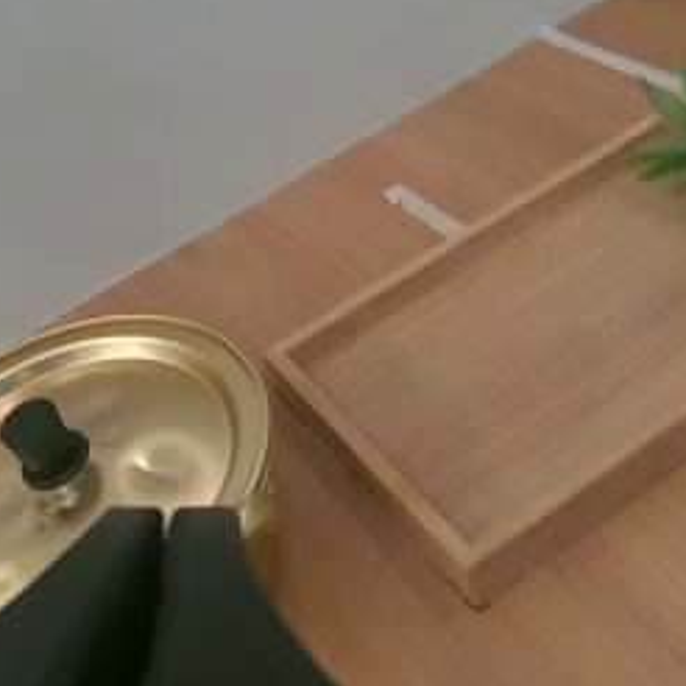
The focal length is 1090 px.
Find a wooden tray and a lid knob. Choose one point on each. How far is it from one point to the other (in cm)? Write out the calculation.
Wooden tray: at (542, 363), depth ≈ 47.2 cm
Lid knob: at (48, 447), depth ≈ 39.4 cm
Gap across the image ≈ 19.9 cm
Depth gap = 47.2 − 39.4 = 7.8 cm
Total distance = √(gap across the image² + depth gap²) = √(19.9² + 7.8²) = 21.4 cm
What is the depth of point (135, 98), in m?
0.582
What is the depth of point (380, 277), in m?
0.562
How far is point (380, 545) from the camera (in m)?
0.434
